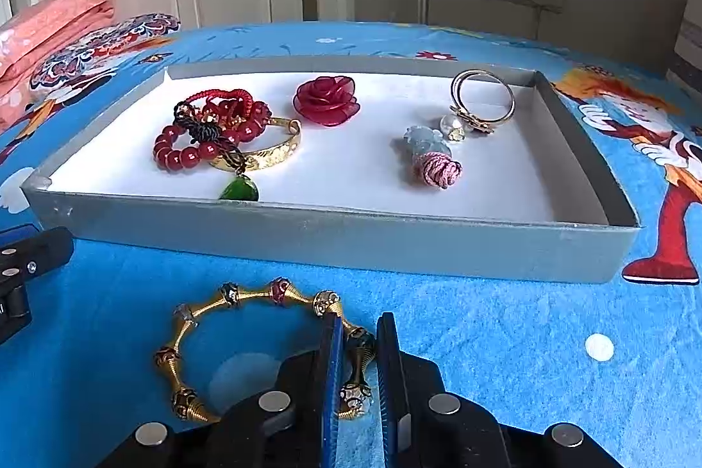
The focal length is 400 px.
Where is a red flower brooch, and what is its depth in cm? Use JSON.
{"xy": [326, 100], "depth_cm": 23.7}
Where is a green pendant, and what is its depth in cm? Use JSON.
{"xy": [241, 190], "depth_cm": 18.5}
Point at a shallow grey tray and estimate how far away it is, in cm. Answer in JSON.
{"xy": [558, 250], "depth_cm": 13.4}
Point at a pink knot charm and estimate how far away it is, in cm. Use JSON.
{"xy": [433, 166], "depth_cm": 18.1}
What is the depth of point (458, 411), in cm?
7.1
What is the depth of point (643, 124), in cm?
27.0
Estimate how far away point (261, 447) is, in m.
0.06
